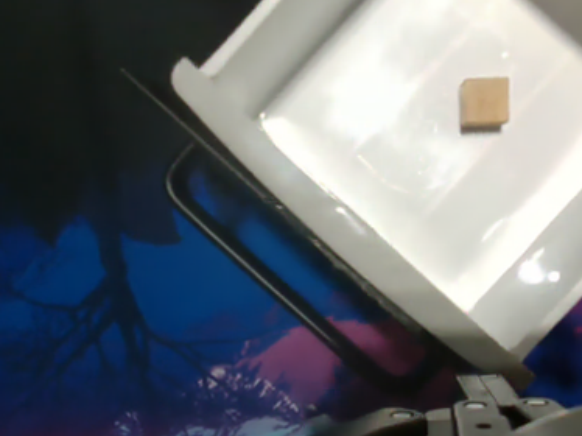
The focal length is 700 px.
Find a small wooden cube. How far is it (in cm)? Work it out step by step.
Location: (483, 89)
Endpoints: (484, 78), (484, 128)
Size in pixels = 128 − 78 = 50 px
Actual size ≈ 2.2 cm
Distance from the camera = focal length × actual size ÷ size in pixels = 700 × 2.2 ÷ 50 = 30.8 cm
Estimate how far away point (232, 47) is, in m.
0.25
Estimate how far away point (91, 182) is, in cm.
42.8
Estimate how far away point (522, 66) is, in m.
0.33
